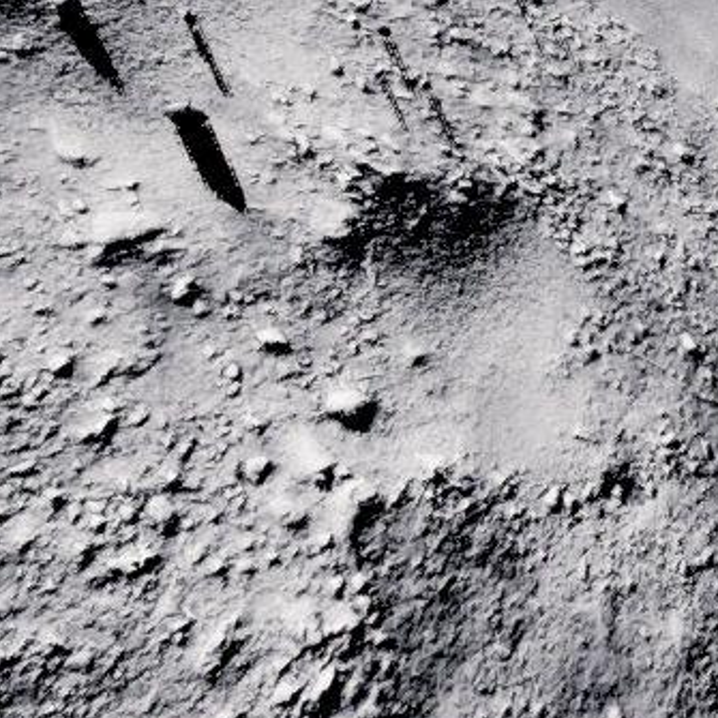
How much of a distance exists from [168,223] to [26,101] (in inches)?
13.5

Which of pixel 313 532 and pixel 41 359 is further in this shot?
pixel 313 532

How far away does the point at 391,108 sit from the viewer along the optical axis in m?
1.85

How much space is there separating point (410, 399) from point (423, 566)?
1.12 ft

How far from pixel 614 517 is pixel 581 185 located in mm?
1085

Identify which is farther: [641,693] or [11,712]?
[641,693]

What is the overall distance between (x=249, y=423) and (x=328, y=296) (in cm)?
36

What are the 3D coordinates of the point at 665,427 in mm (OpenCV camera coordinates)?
(804, 182, 1781)

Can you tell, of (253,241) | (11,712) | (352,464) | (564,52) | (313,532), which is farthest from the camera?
(564,52)

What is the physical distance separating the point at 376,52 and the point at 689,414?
1323mm

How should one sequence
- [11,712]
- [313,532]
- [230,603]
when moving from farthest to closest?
[313,532], [230,603], [11,712]

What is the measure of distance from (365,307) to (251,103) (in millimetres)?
559

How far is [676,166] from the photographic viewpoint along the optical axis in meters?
2.52

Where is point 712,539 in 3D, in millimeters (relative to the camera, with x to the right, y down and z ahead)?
(872, 445, 1666)

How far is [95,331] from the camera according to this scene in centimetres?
117

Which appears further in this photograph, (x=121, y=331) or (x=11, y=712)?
(x=121, y=331)

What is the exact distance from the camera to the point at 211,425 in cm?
119

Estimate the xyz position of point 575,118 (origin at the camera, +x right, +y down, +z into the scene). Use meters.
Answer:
(0.73, -0.80, 2.31)

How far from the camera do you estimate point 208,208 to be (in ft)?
4.60

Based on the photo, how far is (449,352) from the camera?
153 centimetres

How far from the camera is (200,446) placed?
116 cm

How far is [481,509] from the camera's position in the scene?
138 centimetres

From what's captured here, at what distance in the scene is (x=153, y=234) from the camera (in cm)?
131
